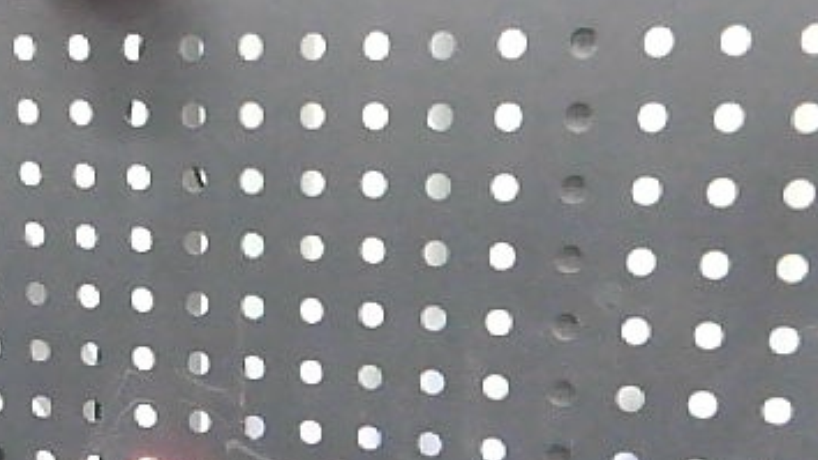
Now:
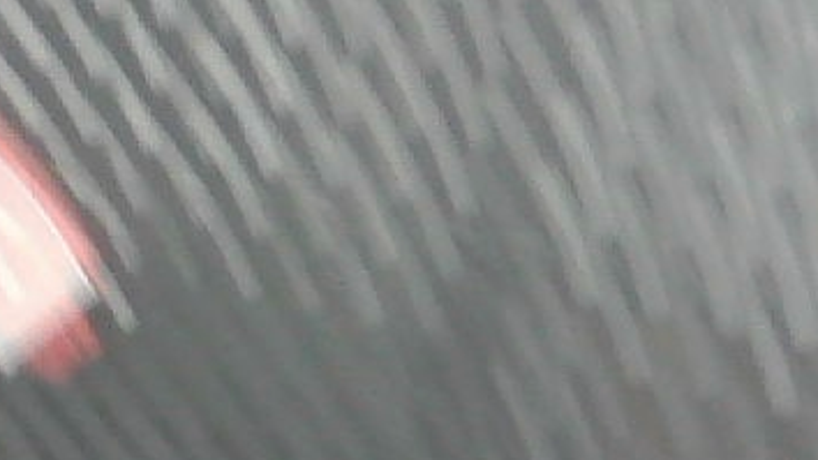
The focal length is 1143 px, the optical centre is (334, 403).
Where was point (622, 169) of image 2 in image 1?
[685, 421]
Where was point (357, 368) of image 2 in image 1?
out of view
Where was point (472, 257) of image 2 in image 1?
out of view
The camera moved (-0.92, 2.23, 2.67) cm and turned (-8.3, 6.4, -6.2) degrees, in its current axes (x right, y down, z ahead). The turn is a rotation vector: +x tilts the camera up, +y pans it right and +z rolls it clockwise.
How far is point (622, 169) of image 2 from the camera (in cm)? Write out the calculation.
Match in image 1: (685, 421)
Lens distortion: small
With the camera's turn undone = (685, 421) rotated by (8.3, -6.4, 6.2) degrees = (556, 287)
Shift in y = 287 - 169 = 118 px
Pixels from centre = 287 - 403 = -116 px
Depth = (focal length * move down - pixels from centre * move ahead) / shift = (1143 * 2.23 - (-116) * 2.67) / 118 = (2548.89 - (-309.72)) / 118 = 2858.61 / 118 = 24.2 cm
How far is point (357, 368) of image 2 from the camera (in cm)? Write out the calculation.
Match in image 1: out of view, so can't triangulate
Depth by eye ≈ 27.9 cm
